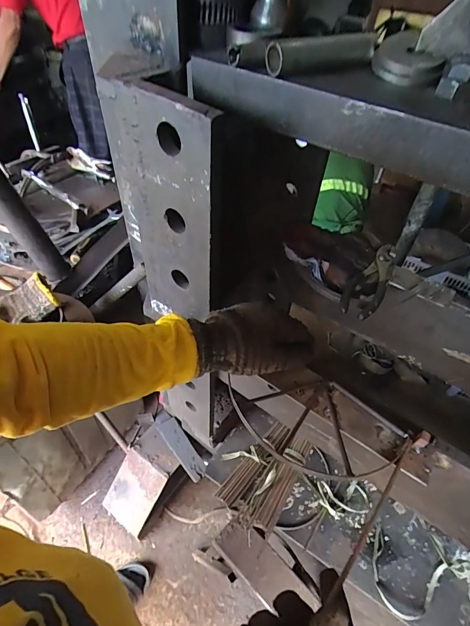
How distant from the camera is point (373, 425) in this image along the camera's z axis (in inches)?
16.35

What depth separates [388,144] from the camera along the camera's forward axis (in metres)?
0.311

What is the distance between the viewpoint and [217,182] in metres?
0.370

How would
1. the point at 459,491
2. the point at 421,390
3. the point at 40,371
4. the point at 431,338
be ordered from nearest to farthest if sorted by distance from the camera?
the point at 40,371
the point at 459,491
the point at 431,338
the point at 421,390

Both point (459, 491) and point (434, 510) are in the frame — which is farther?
point (434, 510)

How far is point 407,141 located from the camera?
0.301 metres

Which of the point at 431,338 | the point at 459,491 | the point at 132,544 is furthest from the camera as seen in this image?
the point at 132,544

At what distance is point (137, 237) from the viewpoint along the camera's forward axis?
649mm

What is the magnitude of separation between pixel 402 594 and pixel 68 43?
6.612 ft

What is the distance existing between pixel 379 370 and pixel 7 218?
1.456 metres

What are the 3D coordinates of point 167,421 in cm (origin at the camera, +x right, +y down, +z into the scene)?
(-21.5, 34.3, 113.5)

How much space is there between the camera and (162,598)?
3.462 ft

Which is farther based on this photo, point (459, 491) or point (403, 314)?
point (403, 314)

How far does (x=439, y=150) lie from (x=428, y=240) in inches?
67.91

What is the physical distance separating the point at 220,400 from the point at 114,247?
18.67 inches

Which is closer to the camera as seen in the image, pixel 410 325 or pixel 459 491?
pixel 459 491

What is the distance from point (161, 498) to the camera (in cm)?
112.3

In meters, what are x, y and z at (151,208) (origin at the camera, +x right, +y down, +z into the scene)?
(-0.100, -0.125, 0.429)

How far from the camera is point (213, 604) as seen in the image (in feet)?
3.473

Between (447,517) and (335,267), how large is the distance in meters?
0.385

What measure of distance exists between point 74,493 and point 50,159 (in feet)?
3.468

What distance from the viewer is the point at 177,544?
1147mm

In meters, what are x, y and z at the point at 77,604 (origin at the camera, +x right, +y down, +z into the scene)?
(-0.117, 0.217, 0.266)
